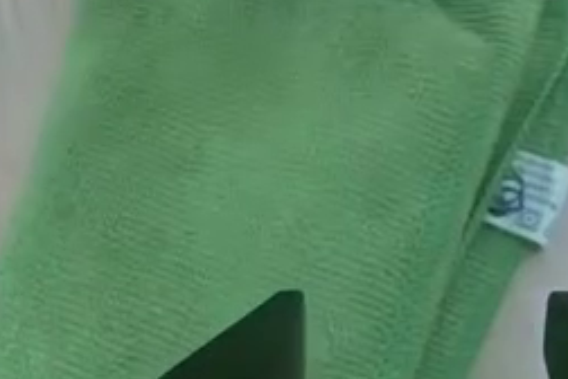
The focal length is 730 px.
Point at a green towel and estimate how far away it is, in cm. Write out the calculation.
Location: (316, 77)
Opposite edges: (39, 148), (497, 306)
Size in pixels = √((497 - 39)² + (306 - 148)²) = 484 px
Physical size ≈ 11.7 cm
Depth = focal length × physical size / size in pixels = 730 × 11.7 / 484 = 17.6 cm
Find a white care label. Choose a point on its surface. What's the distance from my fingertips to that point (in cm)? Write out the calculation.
Where the fingertips would meet: at (425, 315), depth ≈ 10.9 cm
White care label: at (530, 195), depth ≈ 18.0 cm
Forward = object depth - fingertip depth = 18.0 - 10.9 = 7.1 cm
Right of the fingertips ≈ 3.3 cm
Down from the fingertips ≈ -1.7 cm
Straight-line distance = √(forward² + right² + down²) = √(7.1² + 3.3² + (-1.7)²) = 8.0 cm
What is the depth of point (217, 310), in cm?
15.8
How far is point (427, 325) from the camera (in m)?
0.154
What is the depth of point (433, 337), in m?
0.169
